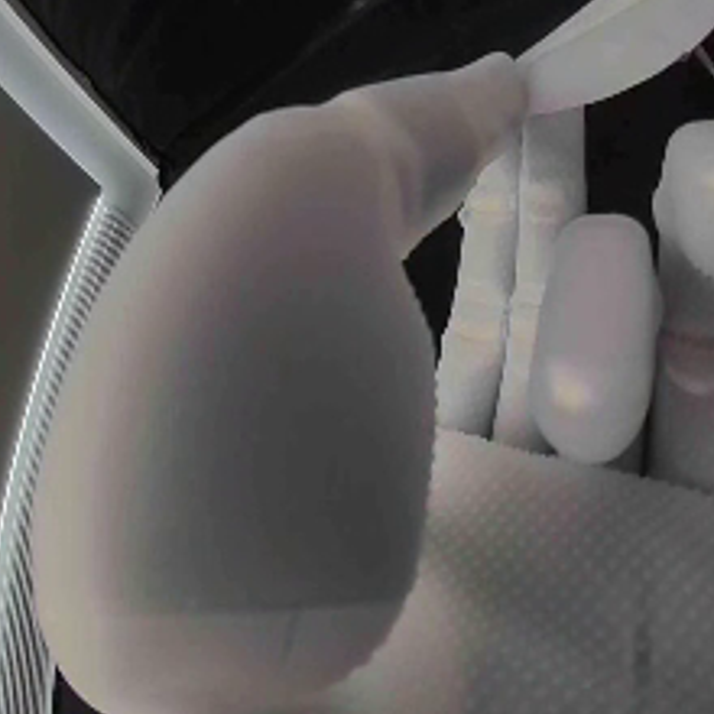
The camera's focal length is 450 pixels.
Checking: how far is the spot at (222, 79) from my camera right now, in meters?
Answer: 1.215 m.
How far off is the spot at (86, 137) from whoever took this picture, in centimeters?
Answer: 122.8 cm.
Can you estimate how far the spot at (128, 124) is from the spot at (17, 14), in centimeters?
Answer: 50.4 cm.
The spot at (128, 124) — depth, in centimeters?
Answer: 137.7 cm.
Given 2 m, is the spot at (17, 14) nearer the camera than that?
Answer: Yes.
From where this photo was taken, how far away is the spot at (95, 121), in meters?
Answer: 1.259 m.
